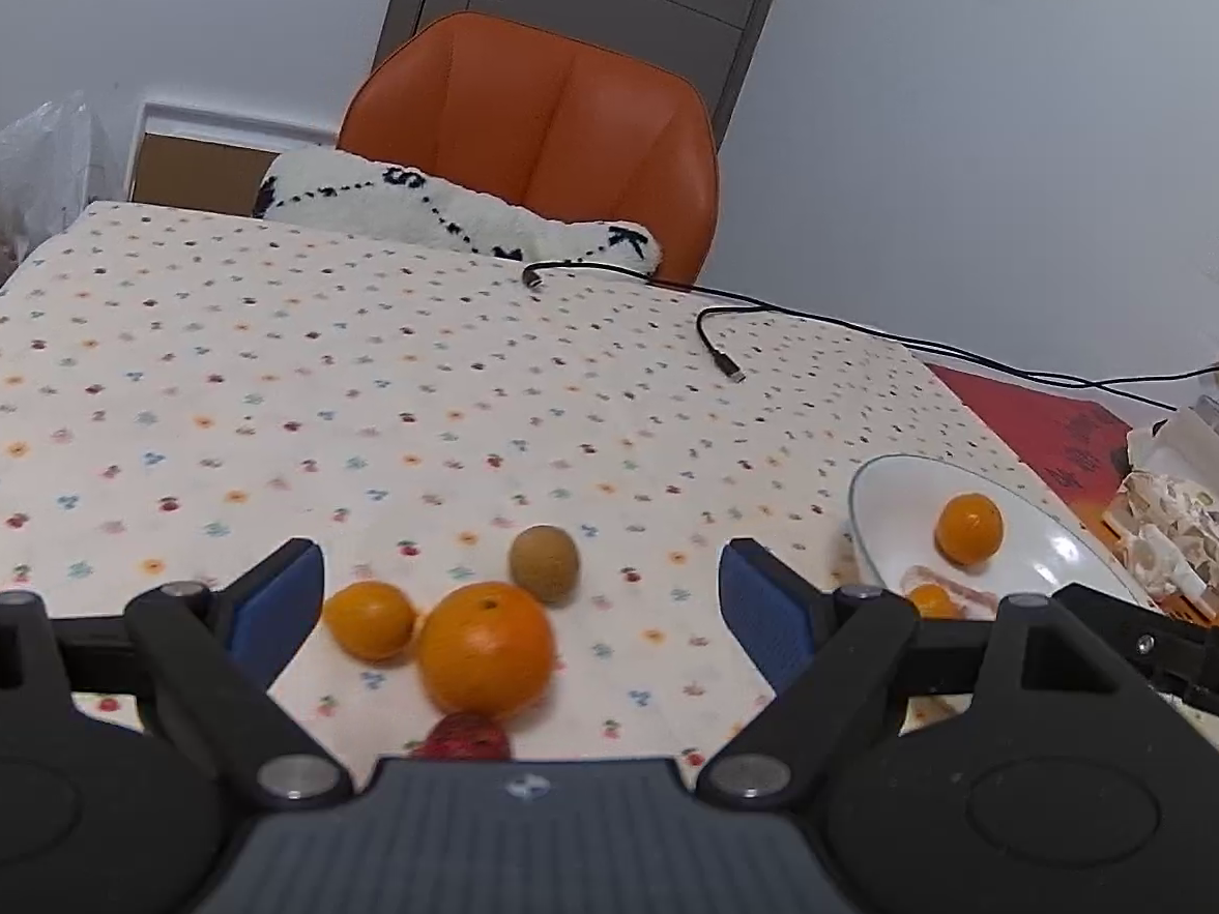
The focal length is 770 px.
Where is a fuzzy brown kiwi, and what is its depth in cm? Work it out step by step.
Pixel: (546, 563)
Edges: (515, 539), (577, 584)
Apparent size = √((577 − 515)² + (584 − 539)²) = 77 px
True size ≈ 2.7 cm
Distance = focal length × true size ÷ apparent size = 770 × 2.7 ÷ 77 = 27.0 cm
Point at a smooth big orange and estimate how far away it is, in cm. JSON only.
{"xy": [487, 661], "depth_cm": 20.1}
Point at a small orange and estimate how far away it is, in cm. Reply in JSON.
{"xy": [370, 620], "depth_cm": 21.5}
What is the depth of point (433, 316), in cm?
44.7
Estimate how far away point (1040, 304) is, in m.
0.982
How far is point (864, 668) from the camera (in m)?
0.078
